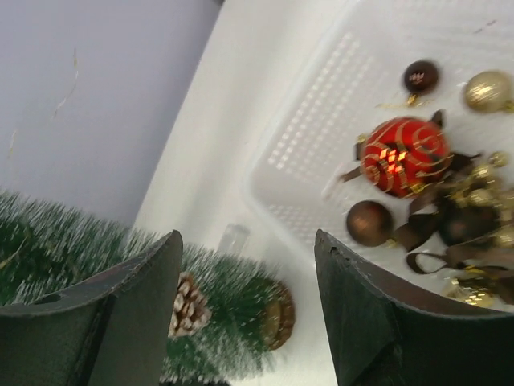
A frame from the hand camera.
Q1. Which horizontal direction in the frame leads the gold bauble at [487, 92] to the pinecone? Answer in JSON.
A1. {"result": "left"}

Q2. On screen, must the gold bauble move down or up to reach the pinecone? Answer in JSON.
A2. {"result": "down"}

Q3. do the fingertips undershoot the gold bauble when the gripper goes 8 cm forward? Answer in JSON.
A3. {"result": true}

